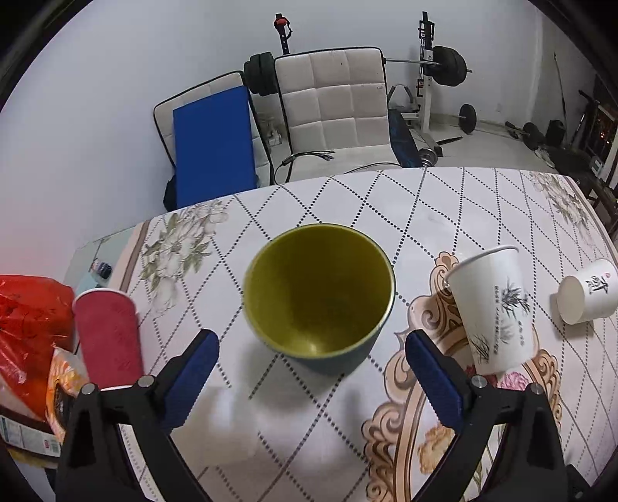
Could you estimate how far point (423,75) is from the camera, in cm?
around 118.0 centimetres

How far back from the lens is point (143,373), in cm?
around 19.1 centimetres

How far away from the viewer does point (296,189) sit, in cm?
around 30.2 centimetres

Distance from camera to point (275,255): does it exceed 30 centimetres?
no

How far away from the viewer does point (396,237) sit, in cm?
around 24.0 centimetres

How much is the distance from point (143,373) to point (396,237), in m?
around 0.315 metres

